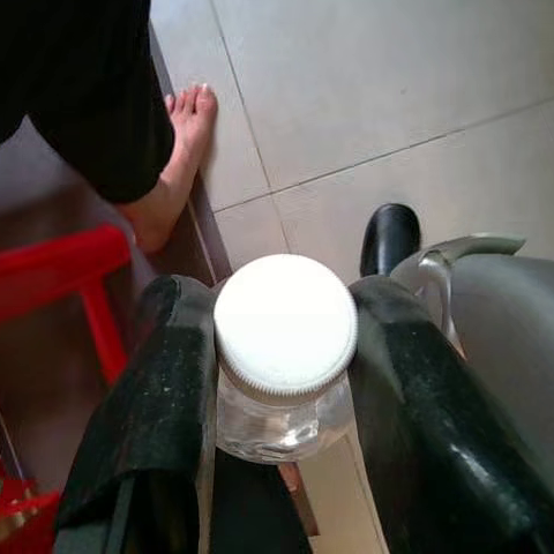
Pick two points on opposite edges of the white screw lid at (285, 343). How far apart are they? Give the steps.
Physical size: about 2.7 cm
Edge pixels: (285, 255), (285, 396)
Size in the image = 396 - 255 = 141 px
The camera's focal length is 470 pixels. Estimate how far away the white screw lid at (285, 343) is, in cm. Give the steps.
Depth = focal length * physical size / size in the image = 470 * 2.7 / 141 = 9.0 cm
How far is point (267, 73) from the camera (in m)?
0.656
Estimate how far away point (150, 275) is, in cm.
72.1
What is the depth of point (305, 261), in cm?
9.3
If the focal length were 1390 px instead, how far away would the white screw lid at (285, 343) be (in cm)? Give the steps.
Depth = focal length * physical size / size in the image = 1390 * 2.7 / 141 = 26.6 cm
